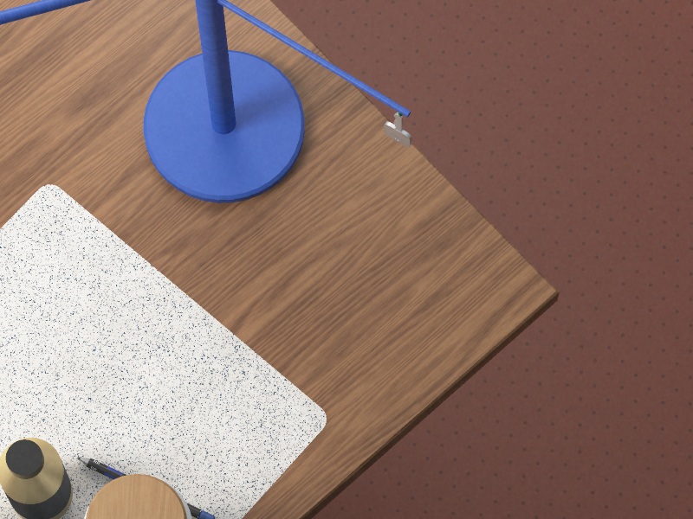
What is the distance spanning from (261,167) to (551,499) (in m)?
0.788

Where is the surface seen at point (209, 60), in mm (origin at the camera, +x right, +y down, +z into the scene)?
(-114, -166, 2178)

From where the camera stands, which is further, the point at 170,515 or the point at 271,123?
the point at 271,123

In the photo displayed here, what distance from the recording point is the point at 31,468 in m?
2.119

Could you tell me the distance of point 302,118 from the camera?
2.341 metres

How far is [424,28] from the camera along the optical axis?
123.73 inches

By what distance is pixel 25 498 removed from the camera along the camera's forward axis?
2149 mm

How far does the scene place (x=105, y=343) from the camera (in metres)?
2.286

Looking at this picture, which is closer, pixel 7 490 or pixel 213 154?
pixel 7 490

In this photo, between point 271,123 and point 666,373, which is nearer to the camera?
point 271,123

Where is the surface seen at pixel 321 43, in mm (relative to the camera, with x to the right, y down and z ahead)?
(-30, -259, 3136)

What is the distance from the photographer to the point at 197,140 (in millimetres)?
2332

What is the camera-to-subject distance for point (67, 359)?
89.83 inches

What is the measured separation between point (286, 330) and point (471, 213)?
0.647 ft

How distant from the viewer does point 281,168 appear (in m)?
2.324

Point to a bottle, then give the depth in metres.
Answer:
(35, 479), 2.135 metres

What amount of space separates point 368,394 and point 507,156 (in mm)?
869

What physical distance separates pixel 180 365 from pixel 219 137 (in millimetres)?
211
